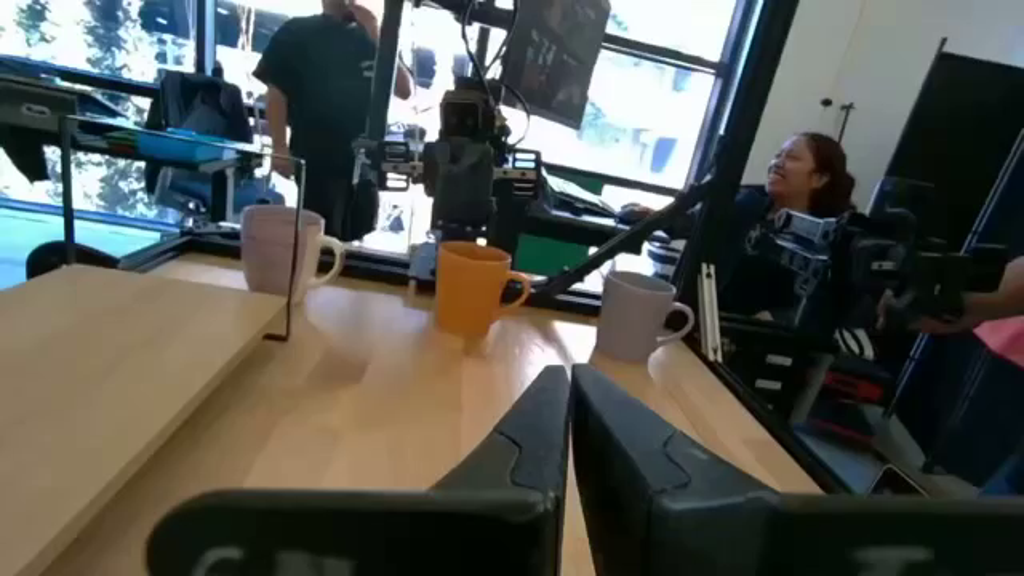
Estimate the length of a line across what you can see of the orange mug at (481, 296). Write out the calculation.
Real span ≈ 11.2 cm
Opposite edges: (479, 336), (485, 246)
Span in the image = sqrt((485 - 479)^2 + (336 - 246)^2) = 90 px
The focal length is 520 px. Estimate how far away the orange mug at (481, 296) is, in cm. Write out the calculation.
Distance from the camera = focal length * real span / span in the image = 520 * 11.2 / 90 = 64.7 cm
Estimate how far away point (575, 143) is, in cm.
351.3
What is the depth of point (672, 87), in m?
3.476
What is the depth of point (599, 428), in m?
0.080
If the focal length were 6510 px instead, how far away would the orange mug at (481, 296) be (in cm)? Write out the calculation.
Distance from the camera = focal length * real span / span in the image = 6510 * 11.2 / 90 = 810.1 cm
